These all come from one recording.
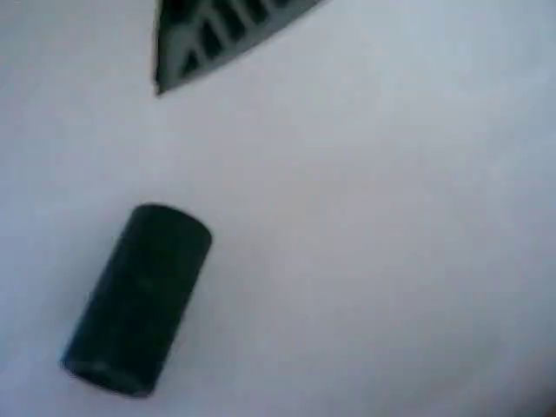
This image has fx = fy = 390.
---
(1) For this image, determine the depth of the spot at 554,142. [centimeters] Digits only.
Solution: 16.7
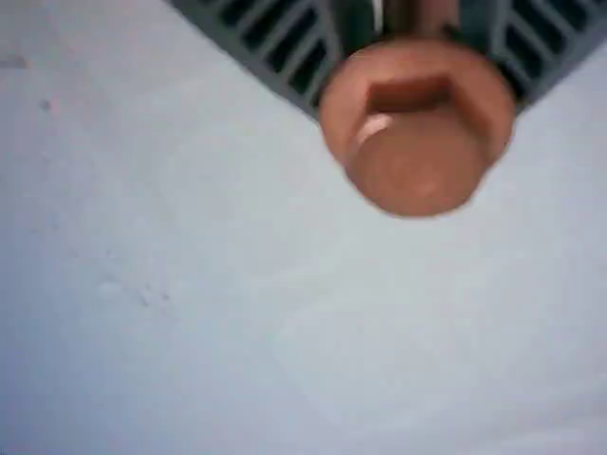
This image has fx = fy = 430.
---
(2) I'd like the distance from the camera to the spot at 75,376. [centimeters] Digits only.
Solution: 19.3
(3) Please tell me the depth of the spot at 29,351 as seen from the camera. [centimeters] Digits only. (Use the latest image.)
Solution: 19.3
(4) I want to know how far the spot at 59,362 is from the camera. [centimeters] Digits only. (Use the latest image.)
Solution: 19.4
